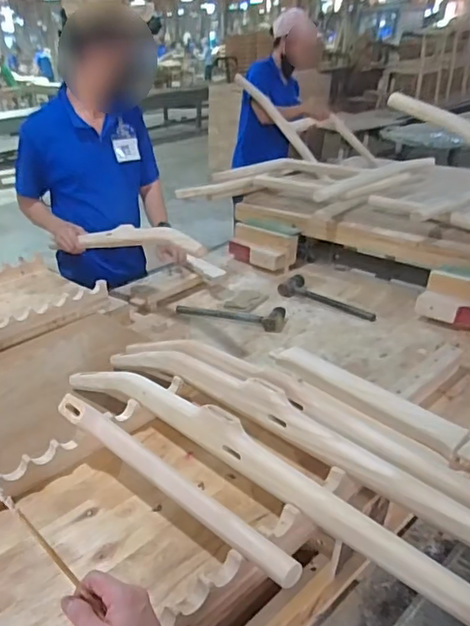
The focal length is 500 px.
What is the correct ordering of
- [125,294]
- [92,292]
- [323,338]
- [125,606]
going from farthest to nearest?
[125,294] > [323,338] > [92,292] > [125,606]

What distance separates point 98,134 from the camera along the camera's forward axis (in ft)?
5.441

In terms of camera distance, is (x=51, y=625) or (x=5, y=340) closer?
(x=51, y=625)

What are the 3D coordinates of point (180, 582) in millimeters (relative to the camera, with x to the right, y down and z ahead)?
(-63, 321, 542)

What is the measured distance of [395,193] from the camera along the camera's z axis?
200.6 cm

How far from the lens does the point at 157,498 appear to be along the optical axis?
2.195 feet

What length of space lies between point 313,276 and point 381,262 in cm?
22.8

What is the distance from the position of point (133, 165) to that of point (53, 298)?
75.2cm

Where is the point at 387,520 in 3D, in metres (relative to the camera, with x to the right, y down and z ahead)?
(0.261, 0.361, 0.845)

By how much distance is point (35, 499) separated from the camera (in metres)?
0.645

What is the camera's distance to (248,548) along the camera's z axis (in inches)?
20.52

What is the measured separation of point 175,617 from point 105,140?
59.79 inches

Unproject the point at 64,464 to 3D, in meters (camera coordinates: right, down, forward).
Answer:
(-0.258, 0.228, 0.701)

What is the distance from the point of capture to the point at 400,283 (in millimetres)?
1808

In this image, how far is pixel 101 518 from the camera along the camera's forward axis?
62.7 cm

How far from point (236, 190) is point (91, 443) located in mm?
1493

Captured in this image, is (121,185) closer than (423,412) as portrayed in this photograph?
No

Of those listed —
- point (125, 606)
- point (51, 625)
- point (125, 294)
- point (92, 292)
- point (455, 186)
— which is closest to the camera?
point (125, 606)

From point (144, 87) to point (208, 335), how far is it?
77.0cm

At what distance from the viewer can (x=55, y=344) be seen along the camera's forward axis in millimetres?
1098

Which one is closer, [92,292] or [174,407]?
[174,407]

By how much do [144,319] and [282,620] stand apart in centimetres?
105.3

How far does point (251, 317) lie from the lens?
152.3cm
